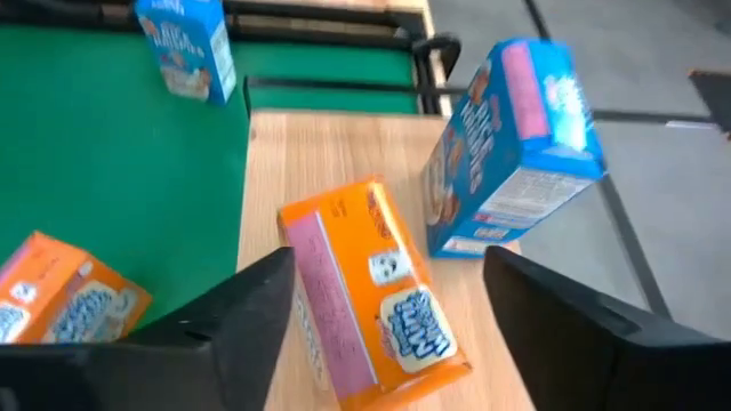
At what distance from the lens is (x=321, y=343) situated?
0.110m

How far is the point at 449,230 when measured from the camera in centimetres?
22.0

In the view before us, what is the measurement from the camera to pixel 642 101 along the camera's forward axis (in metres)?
1.854

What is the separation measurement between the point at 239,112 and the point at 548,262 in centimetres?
129.7

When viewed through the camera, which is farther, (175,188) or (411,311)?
(175,188)

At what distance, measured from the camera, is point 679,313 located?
1352 mm

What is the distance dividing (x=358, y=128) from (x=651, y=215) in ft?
5.742

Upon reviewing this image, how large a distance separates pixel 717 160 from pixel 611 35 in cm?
85.5

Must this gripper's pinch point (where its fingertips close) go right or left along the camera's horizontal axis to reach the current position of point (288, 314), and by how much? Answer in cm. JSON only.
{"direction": "left", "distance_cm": 3.0}

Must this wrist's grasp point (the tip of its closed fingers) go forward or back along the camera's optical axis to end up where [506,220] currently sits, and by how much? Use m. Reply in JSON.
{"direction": "forward", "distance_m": 0.084}

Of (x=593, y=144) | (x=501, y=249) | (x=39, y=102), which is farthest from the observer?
(x=39, y=102)

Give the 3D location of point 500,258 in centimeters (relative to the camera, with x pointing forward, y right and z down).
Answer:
(9.5, 3.6, 1.4)

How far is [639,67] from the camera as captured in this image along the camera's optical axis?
197.0 centimetres

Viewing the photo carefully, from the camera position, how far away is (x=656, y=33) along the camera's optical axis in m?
2.134

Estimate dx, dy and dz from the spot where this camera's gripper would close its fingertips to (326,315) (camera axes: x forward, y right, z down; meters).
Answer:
(0.002, -0.021, 0.015)

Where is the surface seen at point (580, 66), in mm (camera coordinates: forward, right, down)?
(1904, 1131, -707)

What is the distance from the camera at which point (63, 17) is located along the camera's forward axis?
1.549ft

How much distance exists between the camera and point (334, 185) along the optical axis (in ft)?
0.889

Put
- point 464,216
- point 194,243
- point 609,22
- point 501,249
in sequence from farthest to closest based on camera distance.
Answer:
point 609,22 → point 194,243 → point 464,216 → point 501,249

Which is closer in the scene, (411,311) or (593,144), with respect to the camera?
(411,311)

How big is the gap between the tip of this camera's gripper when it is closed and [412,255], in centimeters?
1.2

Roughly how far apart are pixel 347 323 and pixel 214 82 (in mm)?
406

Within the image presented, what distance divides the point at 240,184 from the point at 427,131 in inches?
8.91

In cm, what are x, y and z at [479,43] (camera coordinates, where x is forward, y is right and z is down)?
(185.8, 58.8, -80.2)

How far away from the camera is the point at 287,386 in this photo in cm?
20.9

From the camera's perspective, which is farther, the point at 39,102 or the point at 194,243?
the point at 39,102

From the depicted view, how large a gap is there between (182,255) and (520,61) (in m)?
0.348
